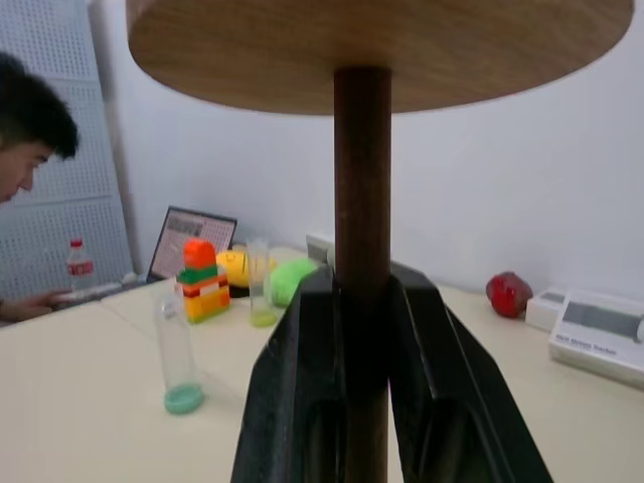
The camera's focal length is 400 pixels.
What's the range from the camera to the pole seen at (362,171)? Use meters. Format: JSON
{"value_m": 0.081}
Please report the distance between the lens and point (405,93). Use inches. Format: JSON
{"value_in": 4.0}
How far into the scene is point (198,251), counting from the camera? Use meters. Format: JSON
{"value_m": 0.560}
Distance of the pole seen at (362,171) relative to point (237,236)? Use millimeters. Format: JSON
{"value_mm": 963}
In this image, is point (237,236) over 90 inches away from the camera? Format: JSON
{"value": false}
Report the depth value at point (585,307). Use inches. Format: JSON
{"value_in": 17.0}
